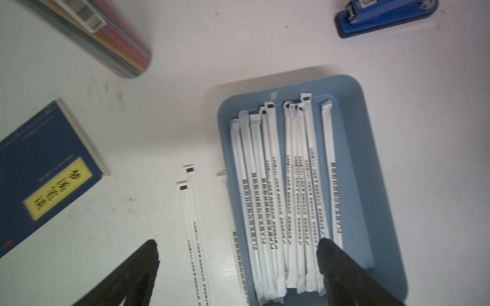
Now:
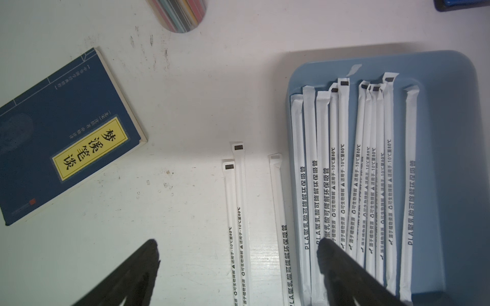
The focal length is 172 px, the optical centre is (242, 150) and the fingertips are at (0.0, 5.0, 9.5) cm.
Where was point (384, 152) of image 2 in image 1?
[308, 158]
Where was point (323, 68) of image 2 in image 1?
[246, 98]
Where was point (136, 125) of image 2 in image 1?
[98, 162]
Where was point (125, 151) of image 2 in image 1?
[90, 186]
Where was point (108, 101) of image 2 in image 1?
[70, 145]
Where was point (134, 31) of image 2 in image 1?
[90, 81]
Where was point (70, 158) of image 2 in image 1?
[41, 199]
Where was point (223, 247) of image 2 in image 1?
[185, 258]
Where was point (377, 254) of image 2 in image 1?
[312, 244]
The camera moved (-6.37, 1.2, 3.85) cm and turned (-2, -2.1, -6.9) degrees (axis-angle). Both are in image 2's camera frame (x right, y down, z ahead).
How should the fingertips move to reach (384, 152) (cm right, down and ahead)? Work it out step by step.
In image 1: (308, 158)
Lens distortion: small
With the camera's turn undone = (308, 158) rotated by (2, 2.1, 6.9) degrees = (314, 160)
Parallax in x = 314 - 384 = -70 px
Pixels from centre = 314 - 242 = 72 px
Depth = (focal length * move right - pixels from centre * move ahead) / parallax = (172 * (-6.37) - 72 * 3.85) / (-70) = (-1095.64 - 277.2) / (-70) = -1372.84 / (-70) = 19.6 cm
Right of the camera = (x - centre x) * depth / focal length = (384 - 242) * 19.6 / 172 = 16.2 cm
Down from the camera = (y - centre y) * depth / focal length = (152 - 150) * 19.6 / 172 = 0.2 cm
From the fingertips = (right, down, depth) - fingertips = (16.2, 0.2, 19.6) - (0.0, 5.0, 9.5) = (16.2, -4.8, 10.1) cm
If I closed now, would that point be between the fingertips? no
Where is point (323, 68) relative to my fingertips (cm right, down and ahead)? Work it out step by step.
In image 1: (246, 98)
Lens distortion: small
With the camera's turn undone = (246, 98) rotated by (2, 2.1, 6.9) degrees = (259, 93)
Parallax in x = 259 - 323 = -64 px
Pixels from centre = 259 - 242 = 17 px
Depth = (focal length * move right - pixels from centre * move ahead) / parallax = (172 * (-6.37) - 17 * 3.85) / (-64) = (-1095.64 - 65.45) / (-64) = -1161.09 / (-64) = 18.1 cm
Right of the camera ~ 8.5 cm
Down from the camera ~ -8.2 cm
From the fingertips = (right, down, depth) - fingertips = (8.5, -8.2, 18.1) - (0.0, 5.0, 9.5) = (8.5, -13.2, 8.6) cm
If I closed now, would that point be between the fingertips? no
